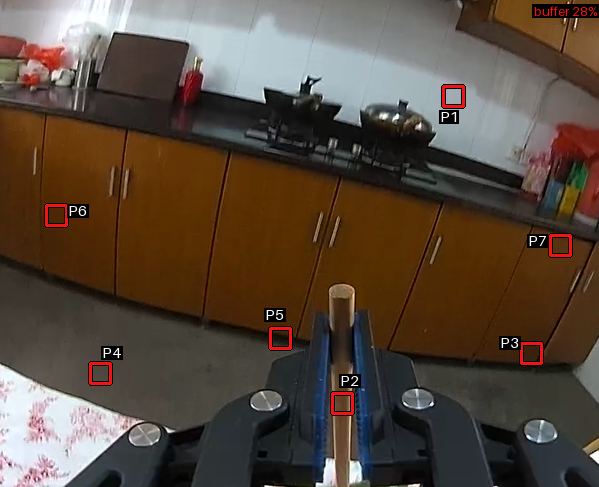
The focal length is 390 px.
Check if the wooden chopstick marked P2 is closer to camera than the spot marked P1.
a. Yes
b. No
a. Yes
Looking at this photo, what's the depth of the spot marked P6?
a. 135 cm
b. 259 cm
a. 135 cm
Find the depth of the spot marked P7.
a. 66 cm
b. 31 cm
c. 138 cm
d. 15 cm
c. 138 cm
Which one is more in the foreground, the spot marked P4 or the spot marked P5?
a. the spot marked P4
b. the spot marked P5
a. the spot marked P4
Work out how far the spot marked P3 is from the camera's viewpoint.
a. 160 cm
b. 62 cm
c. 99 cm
a. 160 cm
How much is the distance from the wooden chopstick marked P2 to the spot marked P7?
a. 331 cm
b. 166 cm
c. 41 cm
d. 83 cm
b. 166 cm
